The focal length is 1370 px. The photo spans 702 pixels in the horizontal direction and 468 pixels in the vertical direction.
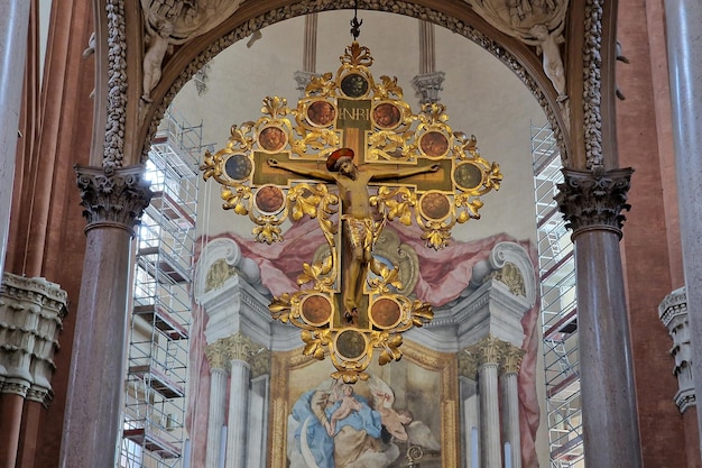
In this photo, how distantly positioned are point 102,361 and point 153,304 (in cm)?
570

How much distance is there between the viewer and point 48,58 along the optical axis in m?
12.4

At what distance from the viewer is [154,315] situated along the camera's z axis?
14820 millimetres

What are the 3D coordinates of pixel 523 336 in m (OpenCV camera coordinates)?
(1.95, 1.15, 15.52)

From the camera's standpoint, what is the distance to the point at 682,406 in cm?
1121

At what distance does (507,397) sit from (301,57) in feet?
16.2

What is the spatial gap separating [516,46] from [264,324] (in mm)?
6166

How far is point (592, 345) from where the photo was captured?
9.24 meters

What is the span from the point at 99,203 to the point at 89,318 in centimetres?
87

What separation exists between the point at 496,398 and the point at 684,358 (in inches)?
173

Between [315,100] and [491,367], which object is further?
[491,367]

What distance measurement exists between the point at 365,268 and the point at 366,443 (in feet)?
18.7

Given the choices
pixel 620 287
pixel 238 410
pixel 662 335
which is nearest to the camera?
pixel 620 287

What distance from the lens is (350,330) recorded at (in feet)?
33.0

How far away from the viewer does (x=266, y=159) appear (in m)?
10.5

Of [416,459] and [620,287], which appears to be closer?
[620,287]

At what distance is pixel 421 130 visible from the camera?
35.2 feet

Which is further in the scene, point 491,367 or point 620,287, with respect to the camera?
point 491,367

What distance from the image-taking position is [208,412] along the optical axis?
603 inches

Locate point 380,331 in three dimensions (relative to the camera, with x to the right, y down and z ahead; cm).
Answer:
(22, 72, 1012)

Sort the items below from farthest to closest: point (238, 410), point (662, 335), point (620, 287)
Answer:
point (238, 410), point (662, 335), point (620, 287)

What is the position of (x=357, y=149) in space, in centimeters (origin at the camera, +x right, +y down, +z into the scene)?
(5, -65, 1066)

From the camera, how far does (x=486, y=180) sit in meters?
10.5
